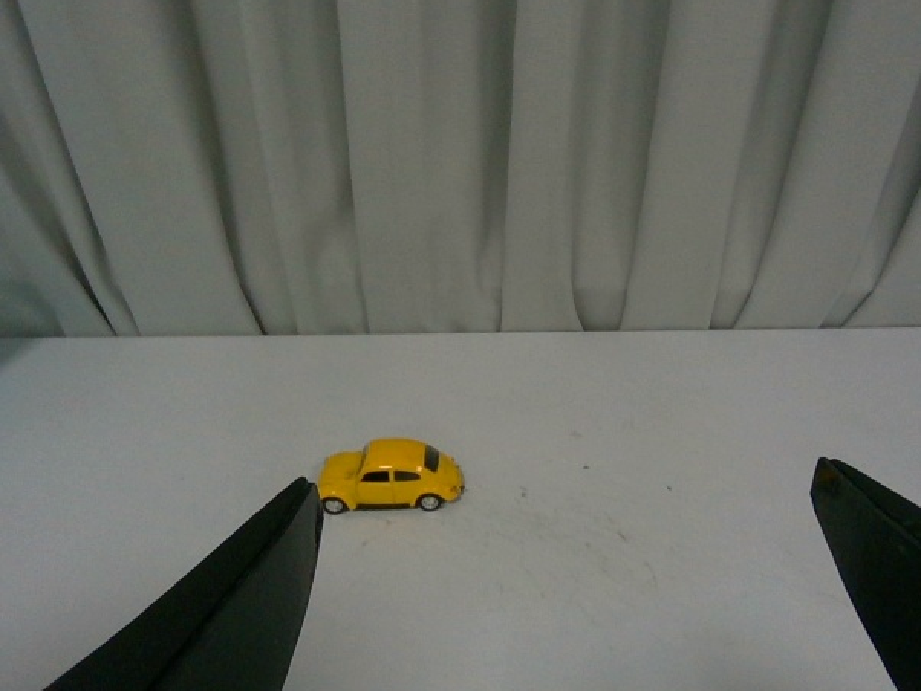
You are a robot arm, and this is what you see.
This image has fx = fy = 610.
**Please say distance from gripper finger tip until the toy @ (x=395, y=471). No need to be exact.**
The straight-line distance between the gripper tips and the toy @ (x=395, y=471) is 31 cm.

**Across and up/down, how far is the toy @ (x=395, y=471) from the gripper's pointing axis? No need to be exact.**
To line the gripper up with the toy @ (x=395, y=471) in its own frame, it should move 7 cm to the left and 20 cm down.

